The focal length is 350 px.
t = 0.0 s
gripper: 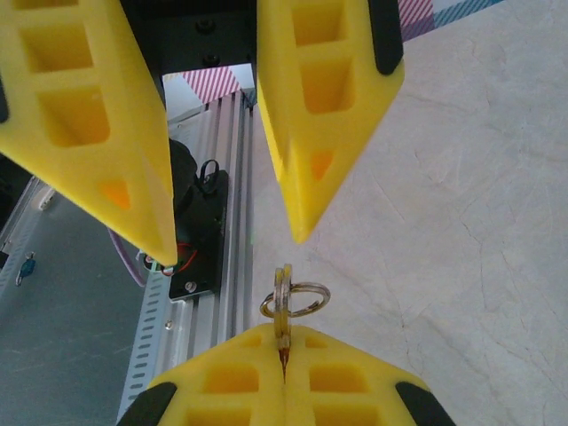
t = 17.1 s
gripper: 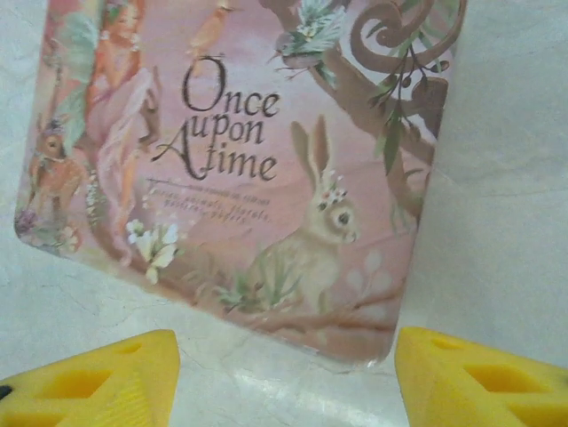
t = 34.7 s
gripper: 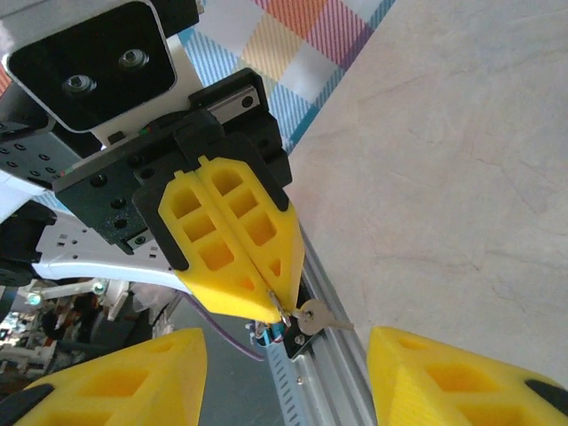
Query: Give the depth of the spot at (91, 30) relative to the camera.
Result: 0.093 m
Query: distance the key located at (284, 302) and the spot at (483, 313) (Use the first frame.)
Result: 0.273 m
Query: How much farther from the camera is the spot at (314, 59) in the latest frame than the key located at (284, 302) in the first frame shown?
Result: 0.580 m
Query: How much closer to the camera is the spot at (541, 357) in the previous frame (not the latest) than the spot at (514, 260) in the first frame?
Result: 0.111 m
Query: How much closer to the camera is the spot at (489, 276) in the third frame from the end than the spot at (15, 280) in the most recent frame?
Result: 0.085 m
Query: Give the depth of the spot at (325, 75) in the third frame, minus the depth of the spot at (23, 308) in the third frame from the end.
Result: 0.125 m
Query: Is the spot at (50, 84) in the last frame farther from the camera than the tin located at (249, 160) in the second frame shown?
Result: no
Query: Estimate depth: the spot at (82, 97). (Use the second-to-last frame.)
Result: 0.208 m
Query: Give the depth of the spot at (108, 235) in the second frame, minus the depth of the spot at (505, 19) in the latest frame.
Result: -0.188 m
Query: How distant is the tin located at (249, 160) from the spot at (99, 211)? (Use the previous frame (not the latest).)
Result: 0.101 m
